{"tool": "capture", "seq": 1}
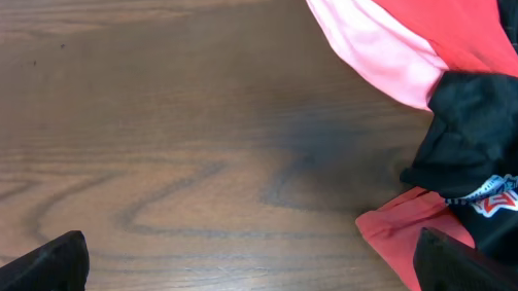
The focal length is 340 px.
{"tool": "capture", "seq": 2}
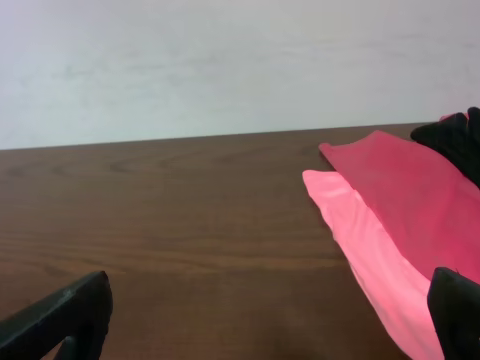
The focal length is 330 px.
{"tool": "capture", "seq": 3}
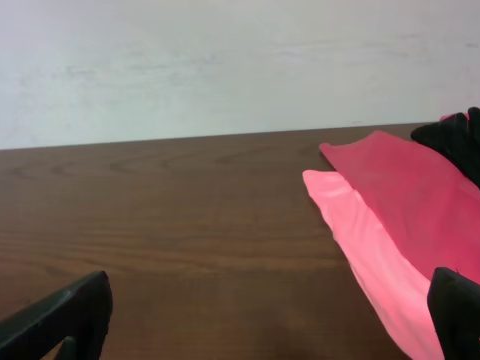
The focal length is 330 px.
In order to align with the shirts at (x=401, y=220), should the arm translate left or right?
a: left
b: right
b
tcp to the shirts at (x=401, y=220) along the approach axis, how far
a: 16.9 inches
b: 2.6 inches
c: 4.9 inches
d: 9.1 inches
d
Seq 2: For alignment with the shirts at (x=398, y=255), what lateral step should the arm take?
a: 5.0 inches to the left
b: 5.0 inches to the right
b
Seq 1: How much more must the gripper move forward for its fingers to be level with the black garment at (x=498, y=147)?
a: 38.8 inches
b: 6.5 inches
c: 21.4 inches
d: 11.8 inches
b
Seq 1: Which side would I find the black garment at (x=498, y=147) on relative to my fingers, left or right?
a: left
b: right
b
